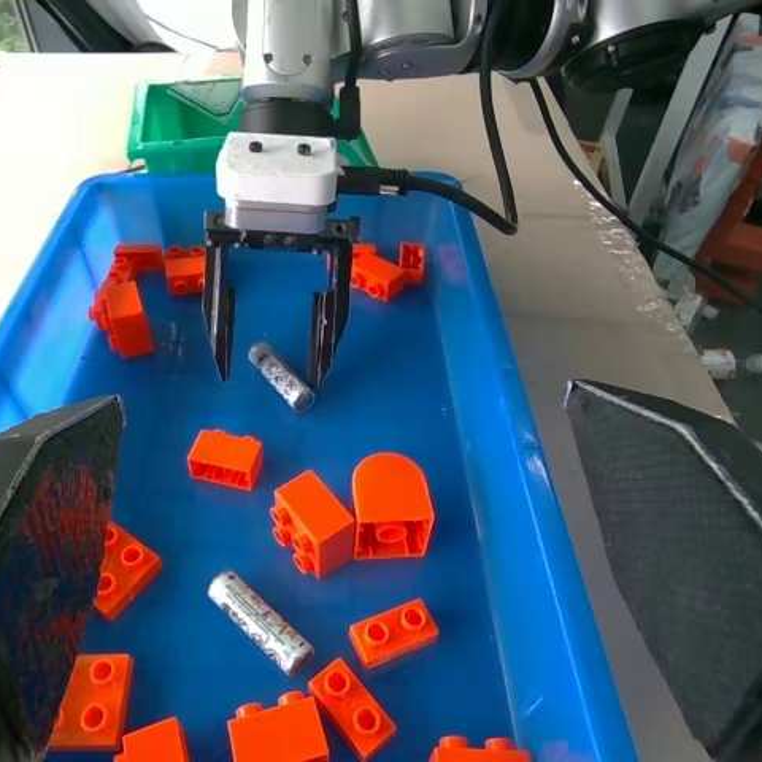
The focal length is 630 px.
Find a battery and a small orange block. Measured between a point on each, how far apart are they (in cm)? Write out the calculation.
Battery: at (230, 594), depth ≈ 23.3 cm
Small orange block: at (357, 715), depth ≈ 20.3 cm
Gap across the image ≈ 5.3 cm
Depth gap = 23.3 − 20.3 = 3.0 cm
Distance = √(gap across the image² + depth gap²) = √(5.3² + 3.0²) = 6.1 cm
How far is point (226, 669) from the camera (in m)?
0.224
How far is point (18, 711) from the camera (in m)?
0.064
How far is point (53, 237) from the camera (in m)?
0.334
